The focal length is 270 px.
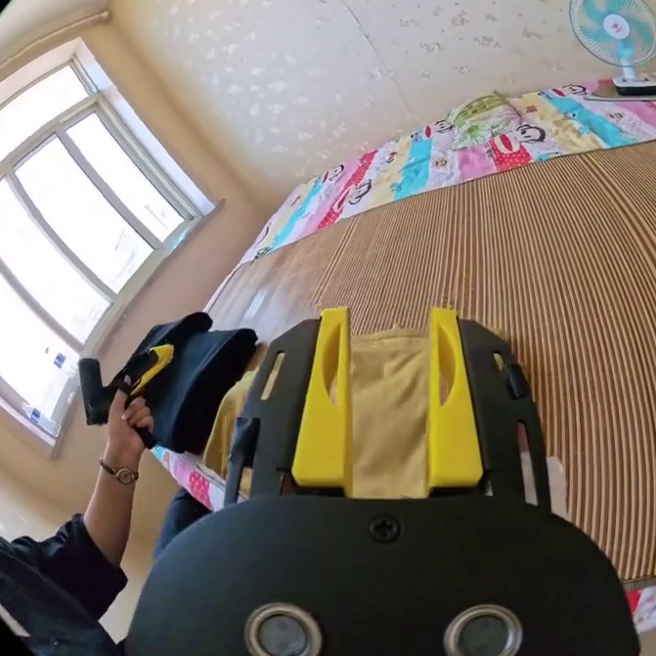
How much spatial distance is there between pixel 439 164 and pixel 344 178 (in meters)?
0.62

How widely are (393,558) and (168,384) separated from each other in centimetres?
84.1

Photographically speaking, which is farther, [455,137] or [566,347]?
[455,137]

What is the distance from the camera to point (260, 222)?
6.839 ft

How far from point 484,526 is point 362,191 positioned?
3.884 ft

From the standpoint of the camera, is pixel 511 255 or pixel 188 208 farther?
pixel 188 208

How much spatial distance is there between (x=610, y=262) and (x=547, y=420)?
10.93 inches

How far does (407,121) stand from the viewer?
1223 mm

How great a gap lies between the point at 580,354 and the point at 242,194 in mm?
2282

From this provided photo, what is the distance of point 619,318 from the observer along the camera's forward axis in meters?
0.22

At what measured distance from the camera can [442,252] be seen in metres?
0.53

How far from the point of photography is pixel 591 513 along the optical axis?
0.14 metres

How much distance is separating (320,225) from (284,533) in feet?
3.68

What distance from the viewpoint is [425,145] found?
1038 millimetres

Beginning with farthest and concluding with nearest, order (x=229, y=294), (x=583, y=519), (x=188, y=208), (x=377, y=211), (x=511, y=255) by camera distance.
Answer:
(x=188, y=208) → (x=229, y=294) → (x=377, y=211) → (x=511, y=255) → (x=583, y=519)

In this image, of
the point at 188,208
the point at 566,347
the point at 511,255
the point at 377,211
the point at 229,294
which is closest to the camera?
the point at 566,347

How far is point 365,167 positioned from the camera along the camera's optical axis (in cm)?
126.5

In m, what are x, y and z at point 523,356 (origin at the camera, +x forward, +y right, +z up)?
(0.299, 0.253, -0.040)

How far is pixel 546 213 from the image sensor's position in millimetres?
401

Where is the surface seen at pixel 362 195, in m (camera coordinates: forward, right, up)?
(1.022, 0.121, 0.531)

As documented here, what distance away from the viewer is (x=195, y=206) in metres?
1.95

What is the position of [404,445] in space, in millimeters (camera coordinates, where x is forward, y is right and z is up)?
(335, 95, -156)

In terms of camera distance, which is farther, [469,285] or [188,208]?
[188,208]
